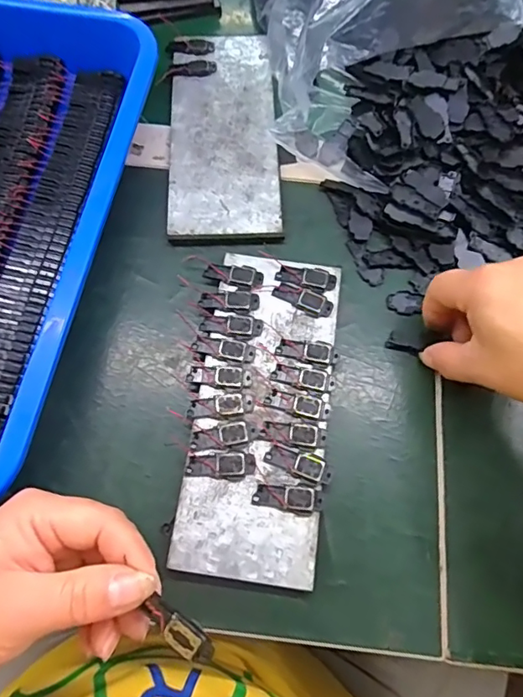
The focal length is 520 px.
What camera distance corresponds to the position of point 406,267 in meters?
0.35

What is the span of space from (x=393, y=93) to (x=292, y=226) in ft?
0.45

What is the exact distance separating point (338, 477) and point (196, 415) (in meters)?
0.09

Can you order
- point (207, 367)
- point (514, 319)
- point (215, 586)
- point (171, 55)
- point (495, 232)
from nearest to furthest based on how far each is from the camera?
point (514, 319) → point (215, 586) → point (207, 367) → point (495, 232) → point (171, 55)

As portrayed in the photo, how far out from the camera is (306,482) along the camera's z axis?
0.980 ft

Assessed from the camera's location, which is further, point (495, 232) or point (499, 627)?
point (495, 232)

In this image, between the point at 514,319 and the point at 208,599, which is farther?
the point at 208,599

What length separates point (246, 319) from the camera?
1.085 ft

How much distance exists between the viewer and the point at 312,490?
29.4 cm

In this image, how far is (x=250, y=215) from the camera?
359mm

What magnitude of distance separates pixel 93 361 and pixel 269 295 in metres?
0.12

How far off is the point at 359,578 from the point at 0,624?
7.01 inches

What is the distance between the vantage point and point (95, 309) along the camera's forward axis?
338 mm

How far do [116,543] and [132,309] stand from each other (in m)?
0.16

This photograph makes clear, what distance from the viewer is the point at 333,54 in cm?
31.3

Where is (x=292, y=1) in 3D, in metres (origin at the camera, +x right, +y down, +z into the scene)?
(0.022, -0.244, 0.355)

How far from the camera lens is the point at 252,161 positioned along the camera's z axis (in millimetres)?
376

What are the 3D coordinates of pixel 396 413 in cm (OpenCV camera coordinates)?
(8.3, 4.0, 32.3)

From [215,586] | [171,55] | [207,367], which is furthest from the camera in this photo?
[171,55]

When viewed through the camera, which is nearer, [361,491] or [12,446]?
[12,446]

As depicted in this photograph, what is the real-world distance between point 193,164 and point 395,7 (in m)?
0.21

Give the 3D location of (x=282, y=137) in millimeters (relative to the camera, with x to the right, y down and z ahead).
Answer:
(15, -159, 383)

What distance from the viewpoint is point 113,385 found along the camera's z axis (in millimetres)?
323
